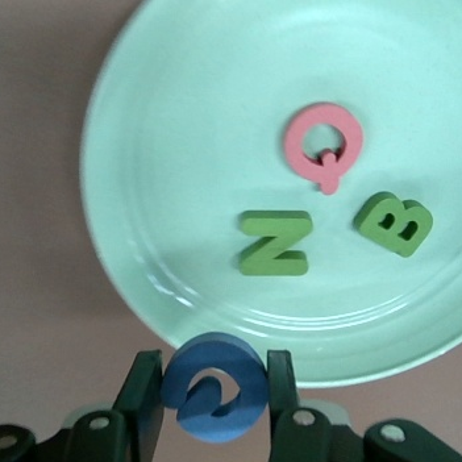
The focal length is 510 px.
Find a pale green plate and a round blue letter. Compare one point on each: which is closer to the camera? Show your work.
Pale green plate: at (166, 71), depth ≈ 19.2 cm
Round blue letter: at (213, 388), depth ≈ 15.0 cm
Compare the depths: 15.0 < 19.2
Closer to the camera: round blue letter
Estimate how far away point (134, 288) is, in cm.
21.0
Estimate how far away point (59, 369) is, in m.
0.25
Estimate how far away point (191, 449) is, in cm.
27.8
